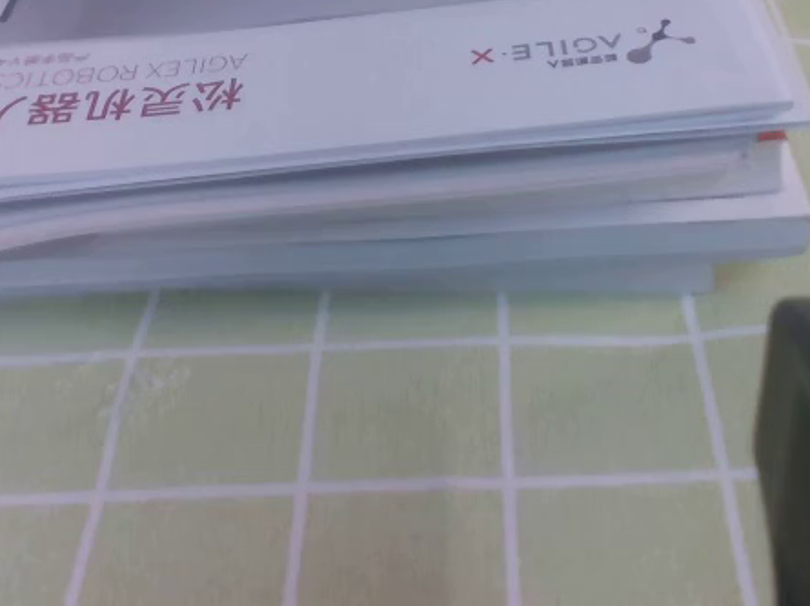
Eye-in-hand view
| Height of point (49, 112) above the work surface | 2.4 in |
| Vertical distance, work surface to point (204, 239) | 1.2 in |
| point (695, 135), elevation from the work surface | 2.2 in |
